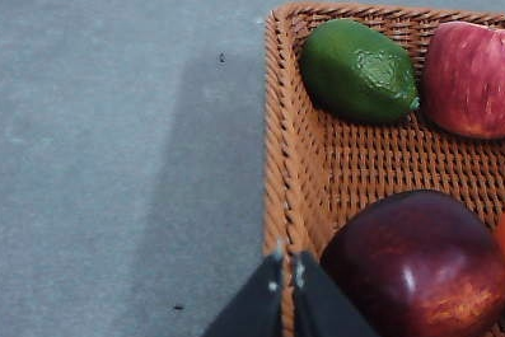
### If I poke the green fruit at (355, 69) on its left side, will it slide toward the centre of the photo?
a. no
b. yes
a

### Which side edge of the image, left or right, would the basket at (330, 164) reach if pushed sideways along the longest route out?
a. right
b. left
b

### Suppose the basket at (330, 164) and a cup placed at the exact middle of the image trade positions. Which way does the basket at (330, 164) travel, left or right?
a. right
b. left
b

